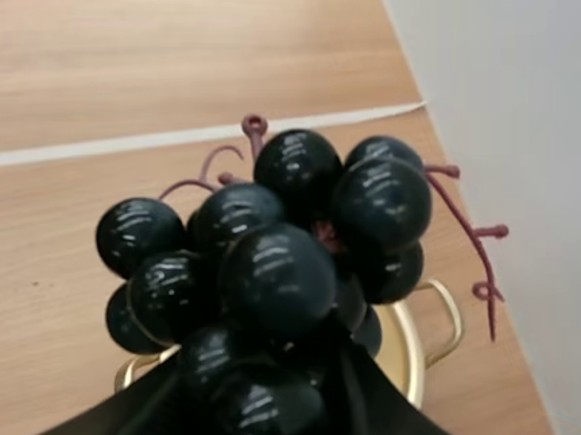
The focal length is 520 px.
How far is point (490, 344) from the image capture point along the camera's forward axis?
0.425 m

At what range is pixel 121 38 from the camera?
1.613ft

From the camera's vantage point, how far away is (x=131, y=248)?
0.403 feet

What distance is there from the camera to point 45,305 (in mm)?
384

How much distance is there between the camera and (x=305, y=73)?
1.674 feet

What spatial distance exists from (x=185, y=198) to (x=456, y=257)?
238 mm

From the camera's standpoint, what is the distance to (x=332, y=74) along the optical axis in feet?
1.694

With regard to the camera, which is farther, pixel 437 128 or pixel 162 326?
pixel 437 128

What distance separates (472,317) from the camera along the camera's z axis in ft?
1.416

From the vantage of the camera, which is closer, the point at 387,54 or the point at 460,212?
the point at 460,212

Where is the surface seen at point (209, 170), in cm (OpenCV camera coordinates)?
(-6.8, -4.0, 45.1)

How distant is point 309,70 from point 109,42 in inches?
7.24

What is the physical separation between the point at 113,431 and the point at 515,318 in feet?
1.393

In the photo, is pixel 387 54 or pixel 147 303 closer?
pixel 147 303

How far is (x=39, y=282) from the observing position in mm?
390

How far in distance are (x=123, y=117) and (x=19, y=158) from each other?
0.086 metres

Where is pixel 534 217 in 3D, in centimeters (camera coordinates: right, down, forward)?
(19.0, 0.0, 39.1)

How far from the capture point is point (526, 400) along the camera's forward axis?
409mm

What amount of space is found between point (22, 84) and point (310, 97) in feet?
0.811

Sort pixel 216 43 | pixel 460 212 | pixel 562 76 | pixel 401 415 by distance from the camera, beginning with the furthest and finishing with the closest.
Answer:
pixel 216 43 > pixel 460 212 > pixel 562 76 > pixel 401 415

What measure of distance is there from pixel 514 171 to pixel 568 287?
0.329 feet

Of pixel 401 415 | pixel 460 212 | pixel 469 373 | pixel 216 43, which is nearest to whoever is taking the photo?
pixel 401 415

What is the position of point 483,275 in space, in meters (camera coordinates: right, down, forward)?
(0.171, 0.051, 0.450)
